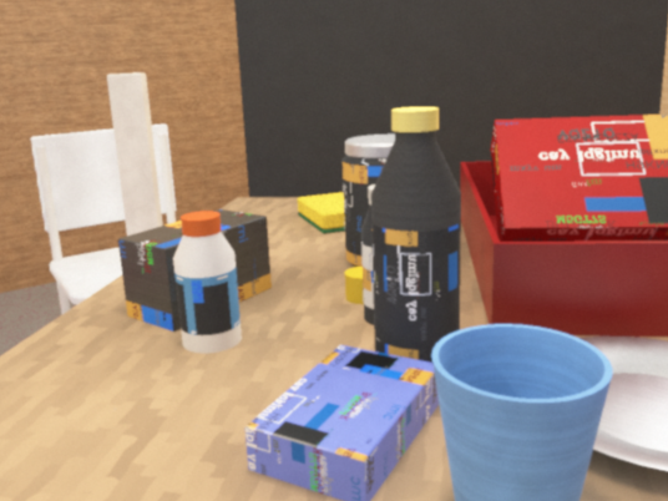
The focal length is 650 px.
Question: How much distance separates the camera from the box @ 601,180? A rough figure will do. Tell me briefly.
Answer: Looks like 68 cm.

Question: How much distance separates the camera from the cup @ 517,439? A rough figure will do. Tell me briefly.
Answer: Looks like 27 cm.

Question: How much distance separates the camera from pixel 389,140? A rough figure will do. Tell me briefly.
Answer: Looks like 66 cm.

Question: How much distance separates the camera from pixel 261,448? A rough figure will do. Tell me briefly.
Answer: Looks like 35 cm.

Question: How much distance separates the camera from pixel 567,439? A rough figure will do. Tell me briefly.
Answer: Looks like 28 cm.

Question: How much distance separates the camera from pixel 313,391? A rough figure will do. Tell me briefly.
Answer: Looks like 39 cm.

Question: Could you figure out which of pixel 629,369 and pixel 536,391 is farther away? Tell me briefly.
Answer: Pixel 629,369.

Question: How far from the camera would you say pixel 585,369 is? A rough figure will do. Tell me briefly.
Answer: 31 cm from the camera.

